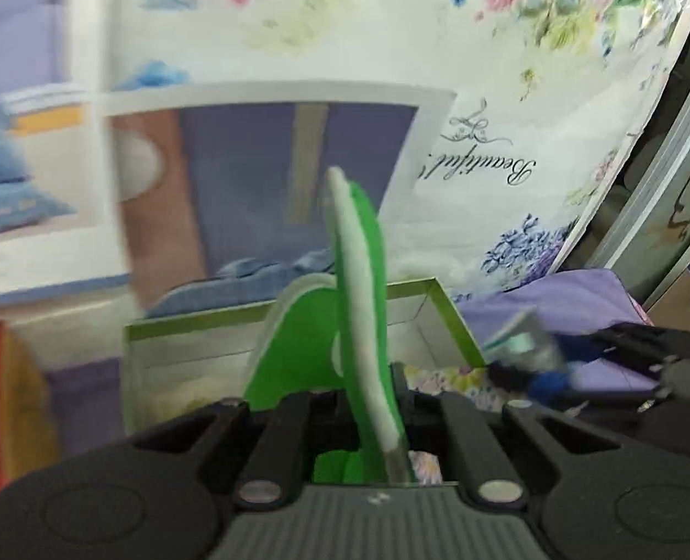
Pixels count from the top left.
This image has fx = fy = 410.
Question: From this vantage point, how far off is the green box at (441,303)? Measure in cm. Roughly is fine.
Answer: 36

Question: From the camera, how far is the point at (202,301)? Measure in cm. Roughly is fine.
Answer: 30

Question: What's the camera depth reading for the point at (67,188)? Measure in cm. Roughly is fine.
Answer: 17

